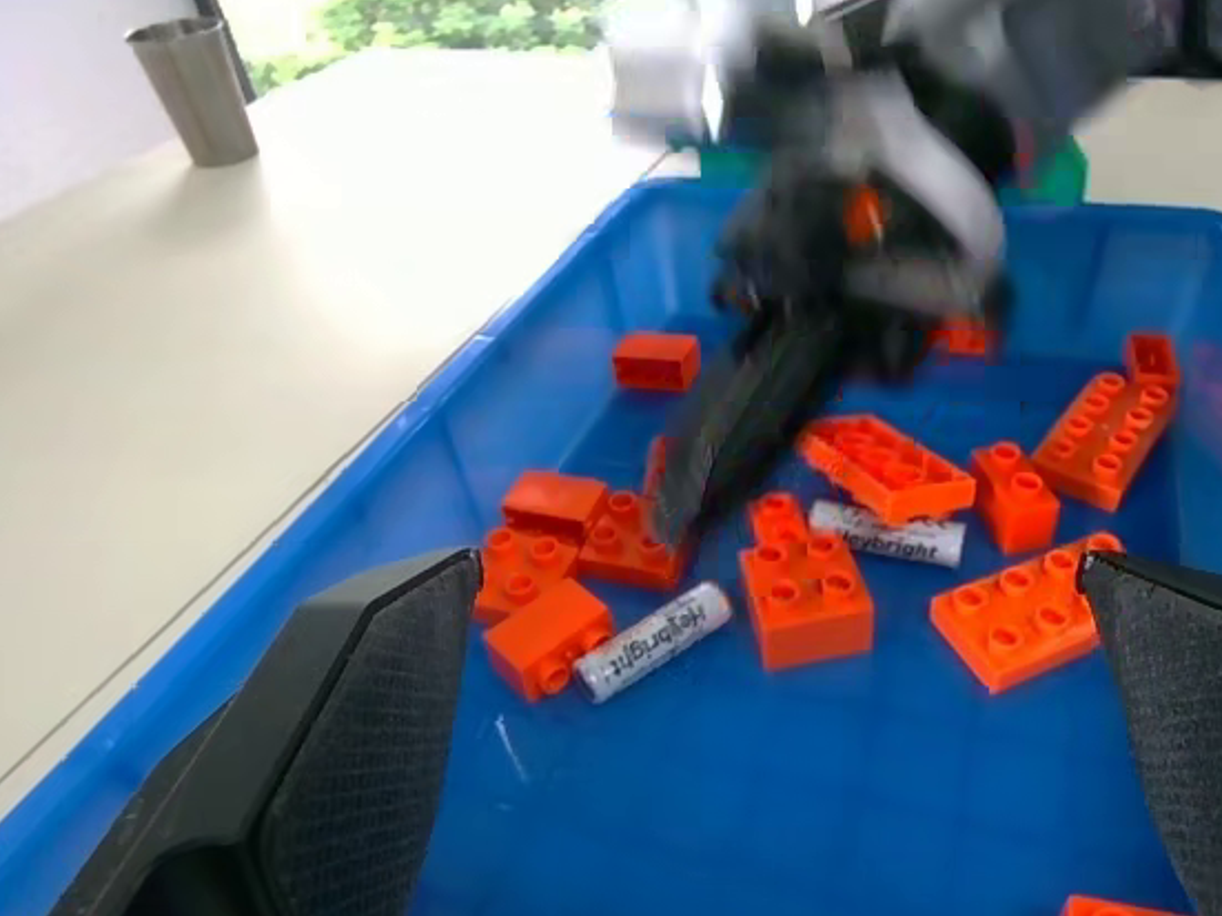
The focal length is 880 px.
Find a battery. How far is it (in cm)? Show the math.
Pixel: (653, 642)
Edge pixels: (585, 684), (725, 595)
Apparent size = sqrt((725 - 585)^2 + (684 - 595)^2) = 166 px
Physical size ≈ 4.5 cm
Depth = focal length * physical size / apparent size = 880 * 4.5 / 166 = 23.9 cm
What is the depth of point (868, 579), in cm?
25.9
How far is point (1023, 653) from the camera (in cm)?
22.4
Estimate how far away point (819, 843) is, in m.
0.200
